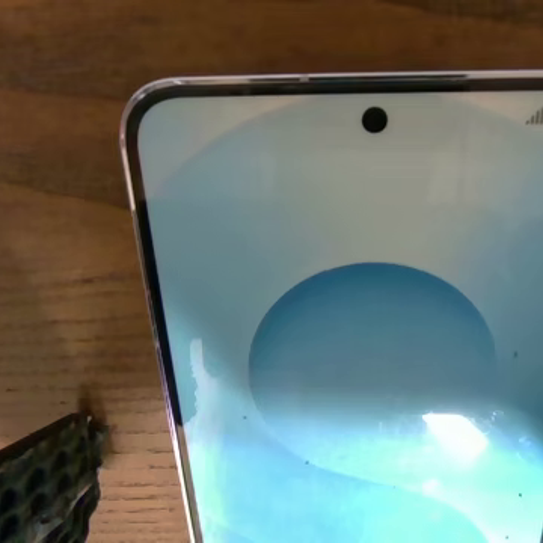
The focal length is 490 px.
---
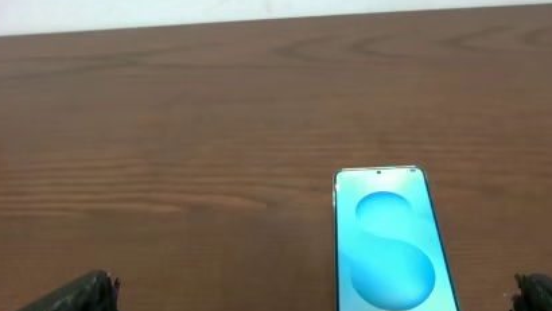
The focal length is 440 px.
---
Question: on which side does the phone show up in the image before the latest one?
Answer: Right.

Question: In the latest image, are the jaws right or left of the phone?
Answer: Left.

